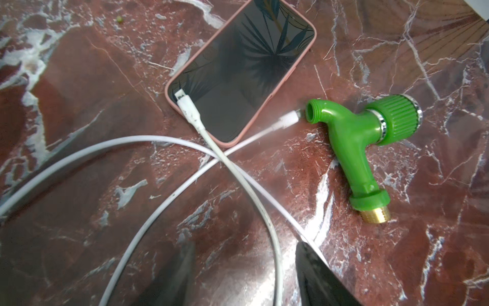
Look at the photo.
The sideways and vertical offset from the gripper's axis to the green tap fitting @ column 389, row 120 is 11.7 centimeters right and 4.7 centimeters up.
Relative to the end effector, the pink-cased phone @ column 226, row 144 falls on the left.
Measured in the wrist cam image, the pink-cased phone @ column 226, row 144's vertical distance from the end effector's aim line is 3.0 centimeters up.
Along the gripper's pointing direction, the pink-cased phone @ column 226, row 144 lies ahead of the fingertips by 6.5 centimeters.
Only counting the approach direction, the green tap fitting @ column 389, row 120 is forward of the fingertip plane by 7.1 centimeters.
